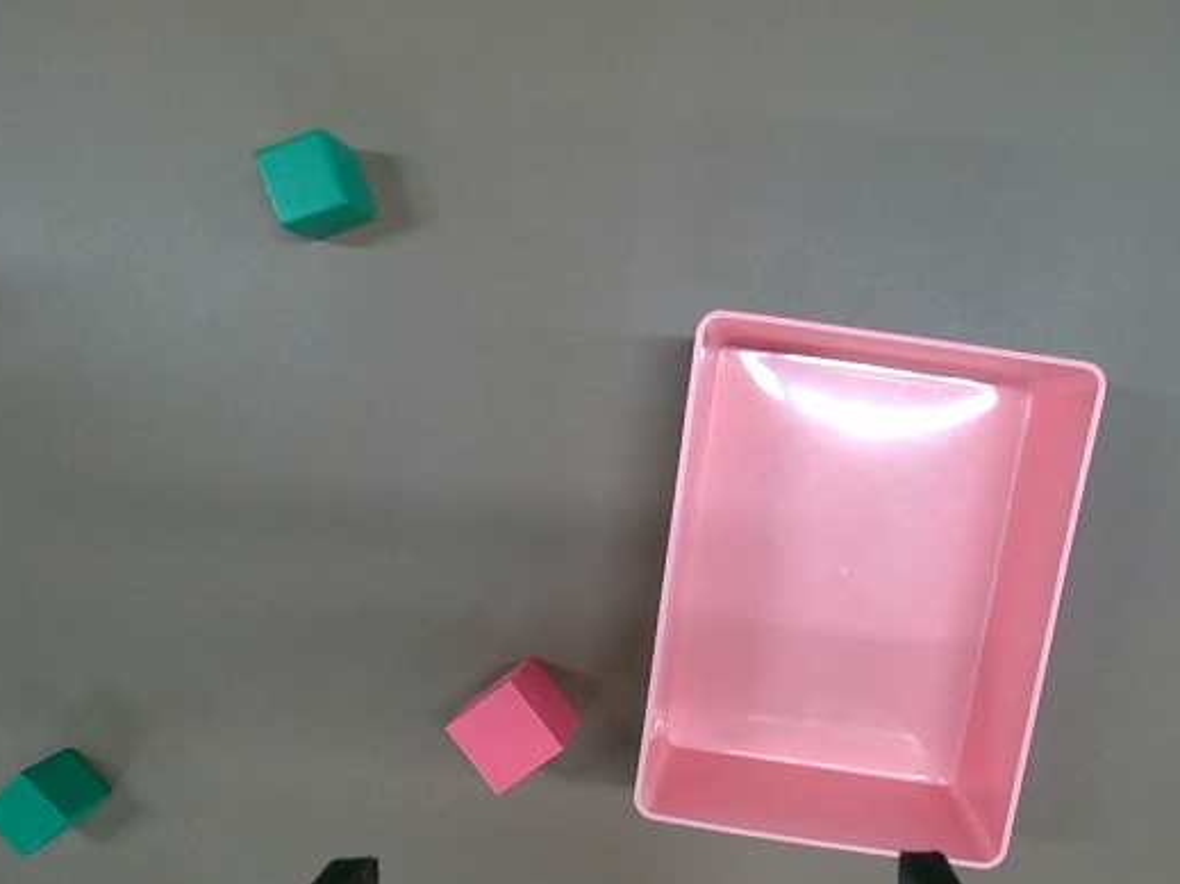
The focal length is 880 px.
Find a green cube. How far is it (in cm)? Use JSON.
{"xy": [312, 171], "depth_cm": 55.9}
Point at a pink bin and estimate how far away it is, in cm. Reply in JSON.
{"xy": [878, 498], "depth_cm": 61.7}
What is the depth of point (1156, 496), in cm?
60.7
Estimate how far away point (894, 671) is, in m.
0.638
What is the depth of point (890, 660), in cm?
63.7
